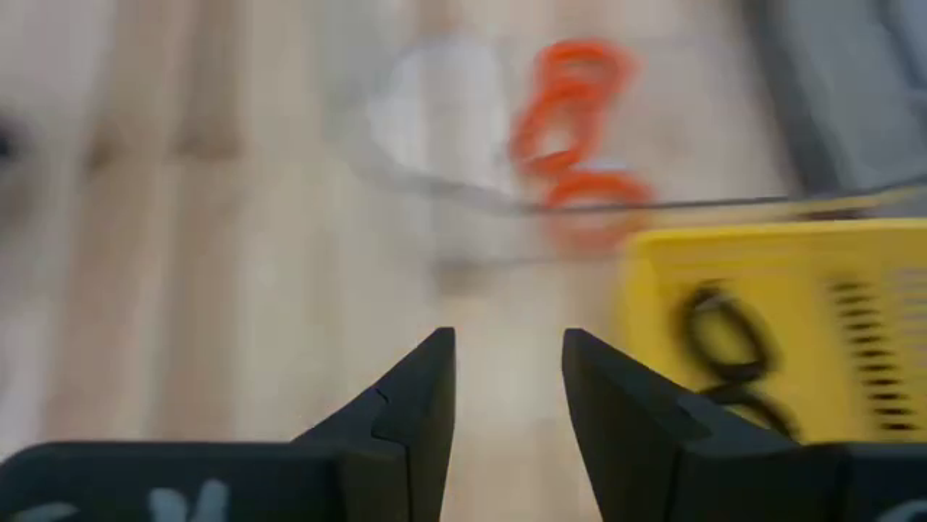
Operator: The orange spring keychain near column 587, row 70 - up or down from the gripper's centerline in the wrist image?
Robot: Up.
Operator: How far forward until the jaws are level with the orange spring keychain near column 587, row 70?
Robot: Around 211 millimetres.
Operator: From the tips of the fingers, how far is it to the yellow basket near column 826, row 280?
Robot: Around 228 millimetres.
Operator: Is the black spring keychain near column 710, row 302 inside 100 millimetres of the manipulator's finger tips?
Robot: No.
